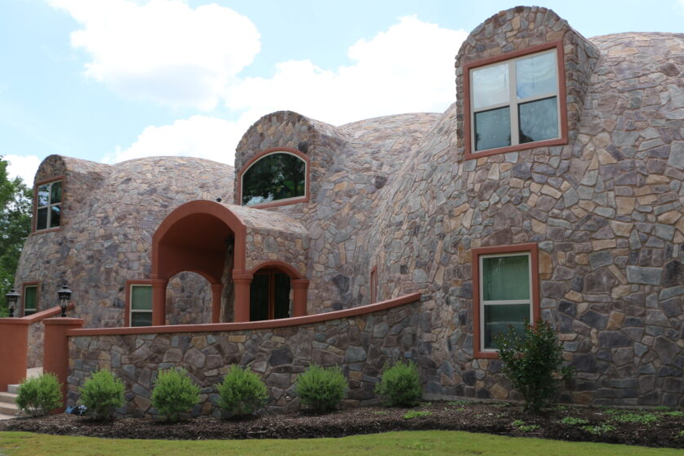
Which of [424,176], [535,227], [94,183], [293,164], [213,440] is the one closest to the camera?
[213,440]

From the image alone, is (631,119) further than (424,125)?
No

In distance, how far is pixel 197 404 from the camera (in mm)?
11239

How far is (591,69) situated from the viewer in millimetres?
12278

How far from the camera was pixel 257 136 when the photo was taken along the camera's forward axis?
19733 millimetres

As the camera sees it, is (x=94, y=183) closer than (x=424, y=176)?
No

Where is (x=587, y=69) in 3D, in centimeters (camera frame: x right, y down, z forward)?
(449, -290, 1214)

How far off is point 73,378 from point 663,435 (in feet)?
33.5

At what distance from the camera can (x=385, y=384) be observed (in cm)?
1129

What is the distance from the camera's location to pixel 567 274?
36.0 feet

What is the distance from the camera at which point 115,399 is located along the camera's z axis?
1103 centimetres

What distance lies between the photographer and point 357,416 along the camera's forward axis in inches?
400

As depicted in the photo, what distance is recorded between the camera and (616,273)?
10.7 meters

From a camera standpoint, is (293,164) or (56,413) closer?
(56,413)

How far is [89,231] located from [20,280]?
143 inches

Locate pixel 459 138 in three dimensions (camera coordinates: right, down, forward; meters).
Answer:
(2.24, -1.72, 12.67)

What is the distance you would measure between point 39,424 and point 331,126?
1176 centimetres

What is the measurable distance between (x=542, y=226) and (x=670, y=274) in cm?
210

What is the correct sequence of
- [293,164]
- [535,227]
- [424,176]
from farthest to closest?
1. [293,164]
2. [424,176]
3. [535,227]

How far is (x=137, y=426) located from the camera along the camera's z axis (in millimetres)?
10492

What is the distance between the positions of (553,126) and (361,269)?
6636mm

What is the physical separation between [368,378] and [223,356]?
2.63 meters

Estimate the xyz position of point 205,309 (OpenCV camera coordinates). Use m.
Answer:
(-4.38, 2.62, 21.20)
